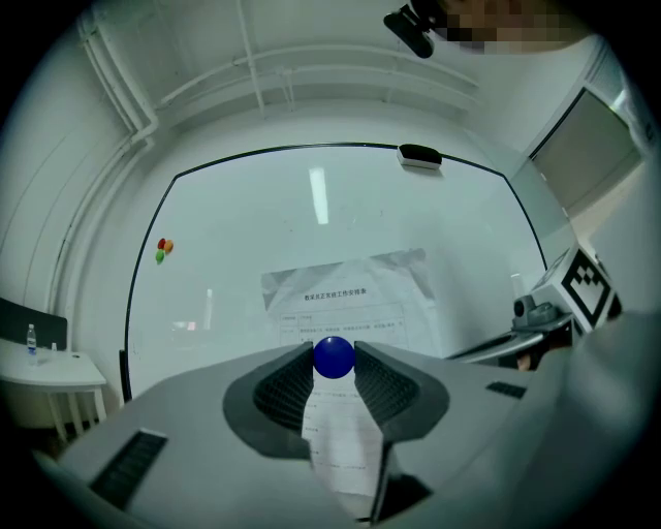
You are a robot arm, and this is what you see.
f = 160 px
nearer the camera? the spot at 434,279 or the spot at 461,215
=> The spot at 434,279.
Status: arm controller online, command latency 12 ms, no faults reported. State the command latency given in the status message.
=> 12 ms
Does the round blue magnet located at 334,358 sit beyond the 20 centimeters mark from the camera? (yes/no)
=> No.
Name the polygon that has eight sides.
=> An octagon
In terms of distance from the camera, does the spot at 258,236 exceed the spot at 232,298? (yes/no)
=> Yes.
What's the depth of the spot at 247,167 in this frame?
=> 34.0 centimeters.
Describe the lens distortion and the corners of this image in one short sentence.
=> The view has strong fisheye curvature, and the corners are dark.
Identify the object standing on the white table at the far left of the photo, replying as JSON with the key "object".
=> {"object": "plastic bottle"}
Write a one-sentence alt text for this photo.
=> A gripper holds a round blue object in front of a whiteboard with a sheet of paper on it.
